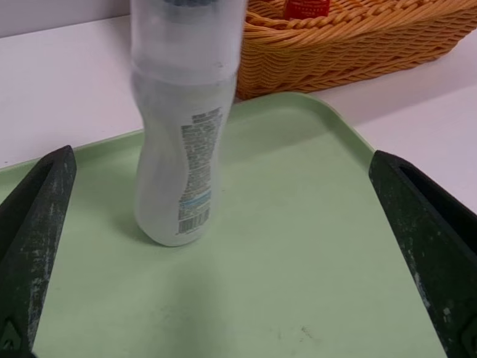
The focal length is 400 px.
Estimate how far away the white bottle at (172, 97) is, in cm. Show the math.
Physical size ~ 4.0 cm
Edges: (134, 97), (233, 97)
Size in the image = 233 - 134 = 99 px
Depth = focal length * physical size / size in the image = 400 * 4.0 / 99 = 16.2 cm
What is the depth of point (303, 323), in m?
0.20
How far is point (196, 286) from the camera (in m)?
0.21
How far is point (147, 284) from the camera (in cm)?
20.8
